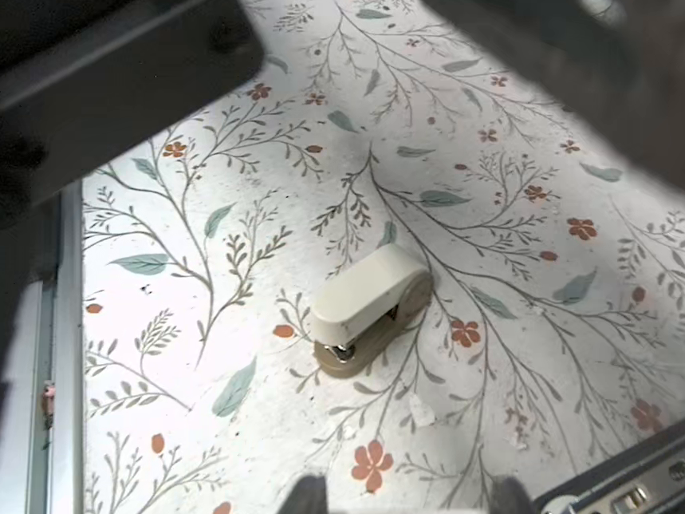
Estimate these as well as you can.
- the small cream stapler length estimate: 0.064 m.
